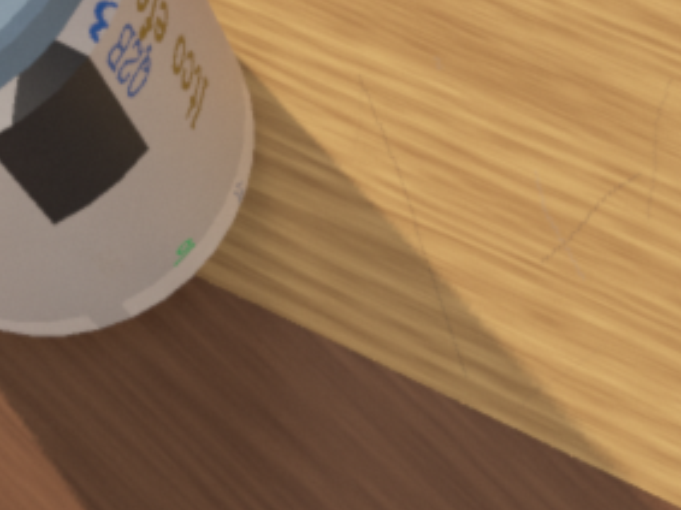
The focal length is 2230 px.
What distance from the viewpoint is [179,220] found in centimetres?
46.6

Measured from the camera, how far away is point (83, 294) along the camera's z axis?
0.469m

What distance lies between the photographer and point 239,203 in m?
0.496

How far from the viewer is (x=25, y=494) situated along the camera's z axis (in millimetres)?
491

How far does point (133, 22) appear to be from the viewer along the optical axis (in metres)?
0.397

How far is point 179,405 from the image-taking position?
49.2cm

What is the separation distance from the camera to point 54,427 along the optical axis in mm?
494

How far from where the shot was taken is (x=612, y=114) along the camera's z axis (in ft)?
1.631

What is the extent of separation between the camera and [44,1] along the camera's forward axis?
0.369 metres
